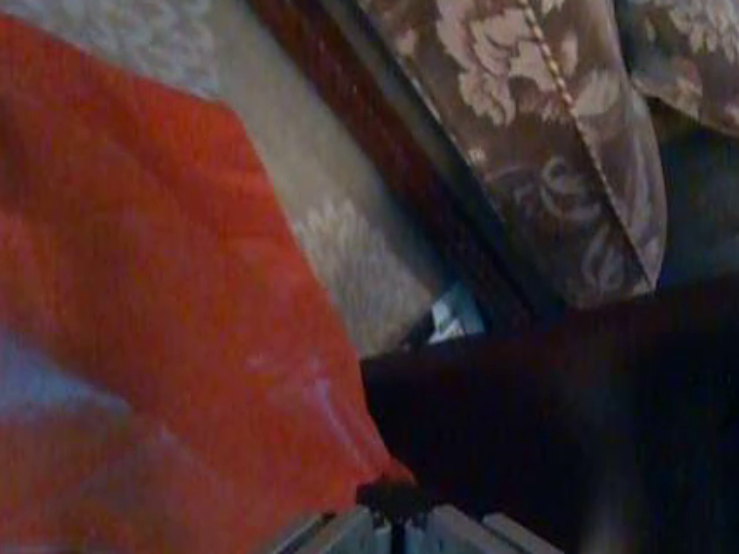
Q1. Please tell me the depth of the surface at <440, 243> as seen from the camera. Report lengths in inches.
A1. 46.2 inches.

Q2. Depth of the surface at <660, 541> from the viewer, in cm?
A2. 49.5 centimetres.

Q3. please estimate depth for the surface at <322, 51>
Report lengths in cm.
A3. 90.7 centimetres.

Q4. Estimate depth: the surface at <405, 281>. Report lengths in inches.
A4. 46.7 inches.

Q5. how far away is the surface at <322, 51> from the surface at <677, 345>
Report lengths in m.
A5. 0.611 metres.

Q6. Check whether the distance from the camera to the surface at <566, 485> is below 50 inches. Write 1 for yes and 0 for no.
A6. 1

